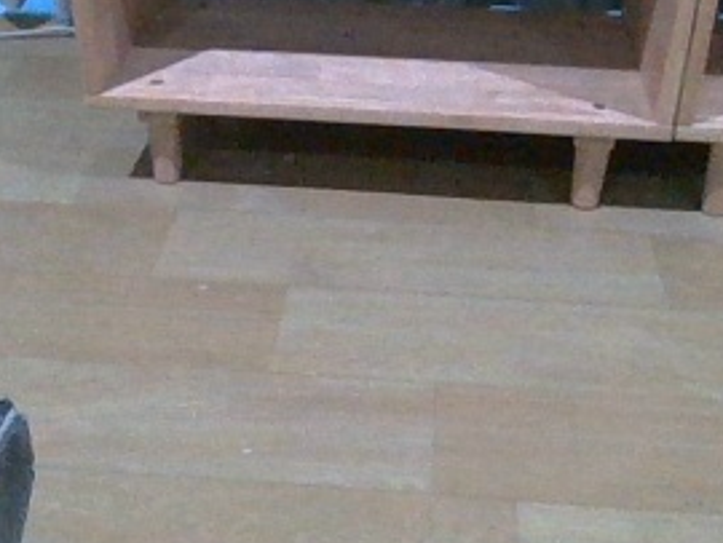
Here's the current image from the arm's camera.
nearer to lens (the point at (191, 86) / the point at (314, 375)): the point at (314, 375)
which farther the point at (459, 333) vs the point at (210, 215): the point at (210, 215)
camera range to the point at (502, 226): 45 inches
the point at (518, 105) distance from lens: 44 inches
lens-to-point at (333, 65) distance: 47 inches
est. distance the point at (518, 105) to the point at (210, 215): 14 inches
Distance (the point at (333, 65), the point at (502, 226)): 10 inches
